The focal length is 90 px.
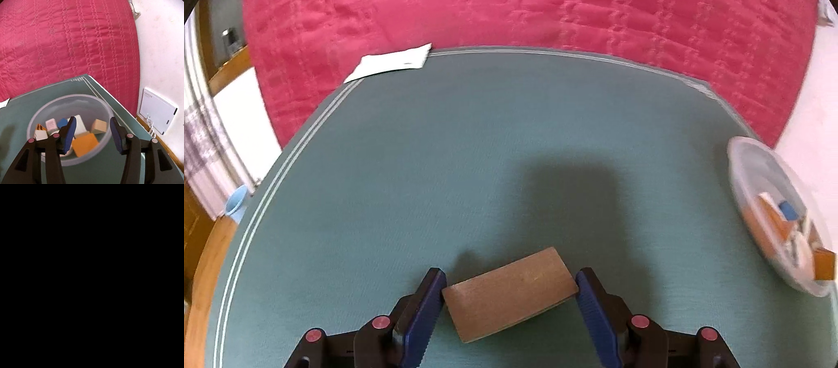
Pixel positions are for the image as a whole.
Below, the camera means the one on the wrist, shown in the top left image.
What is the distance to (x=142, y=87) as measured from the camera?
0.779m

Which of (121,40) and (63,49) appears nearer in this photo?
(63,49)

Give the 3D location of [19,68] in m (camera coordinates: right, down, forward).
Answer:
(-0.490, -0.166, 0.428)

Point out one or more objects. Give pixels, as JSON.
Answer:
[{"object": "clear bowl", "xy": [83, 105]}]

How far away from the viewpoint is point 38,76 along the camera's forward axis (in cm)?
49.8

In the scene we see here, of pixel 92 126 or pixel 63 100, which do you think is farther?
pixel 63 100

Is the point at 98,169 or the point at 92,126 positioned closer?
the point at 98,169

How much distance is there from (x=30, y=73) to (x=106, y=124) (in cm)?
56.6

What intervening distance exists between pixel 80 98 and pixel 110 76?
427 mm

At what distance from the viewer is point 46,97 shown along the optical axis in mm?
382

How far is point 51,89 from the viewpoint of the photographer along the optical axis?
1.515ft

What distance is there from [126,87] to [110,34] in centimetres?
46.4

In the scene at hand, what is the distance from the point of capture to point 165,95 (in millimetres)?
533

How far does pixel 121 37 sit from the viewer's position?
54.5 cm

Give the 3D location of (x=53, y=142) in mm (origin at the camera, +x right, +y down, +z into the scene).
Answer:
(-34, 44, 62)

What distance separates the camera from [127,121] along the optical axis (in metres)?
0.205

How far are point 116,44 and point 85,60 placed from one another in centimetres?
27.0

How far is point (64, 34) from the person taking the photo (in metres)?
0.448
